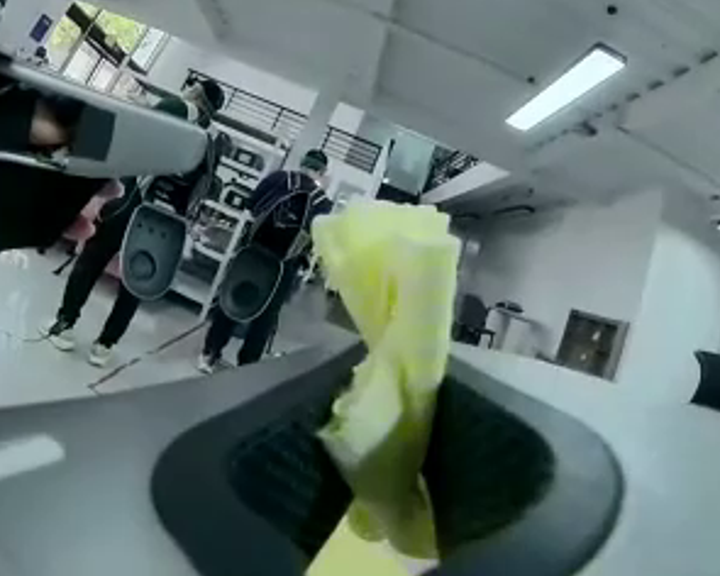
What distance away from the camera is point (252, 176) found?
3.296m

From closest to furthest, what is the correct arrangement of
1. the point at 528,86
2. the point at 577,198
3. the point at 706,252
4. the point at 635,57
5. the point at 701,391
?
the point at 701,391
the point at 635,57
the point at 528,86
the point at 706,252
the point at 577,198

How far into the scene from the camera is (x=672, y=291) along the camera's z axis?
311.6cm

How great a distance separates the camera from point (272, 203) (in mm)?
2280

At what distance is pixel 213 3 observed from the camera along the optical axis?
282.9cm

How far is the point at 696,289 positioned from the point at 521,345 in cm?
215.7

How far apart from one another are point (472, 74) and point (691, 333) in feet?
11.711

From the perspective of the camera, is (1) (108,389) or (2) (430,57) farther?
(2) (430,57)

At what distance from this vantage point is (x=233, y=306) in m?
2.267

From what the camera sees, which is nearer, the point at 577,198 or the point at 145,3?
the point at 145,3

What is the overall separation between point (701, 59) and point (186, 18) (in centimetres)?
481.8

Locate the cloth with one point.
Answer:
[379, 377]

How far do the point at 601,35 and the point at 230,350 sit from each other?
3368 millimetres

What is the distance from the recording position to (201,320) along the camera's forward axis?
3200mm

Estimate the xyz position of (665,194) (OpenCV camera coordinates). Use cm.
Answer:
(314.1, -75.0, 298.7)

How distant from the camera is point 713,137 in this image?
193.4cm

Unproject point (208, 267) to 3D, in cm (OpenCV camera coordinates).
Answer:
(-147.5, -15.0, 357.3)

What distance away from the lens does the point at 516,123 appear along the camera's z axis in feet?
7.798
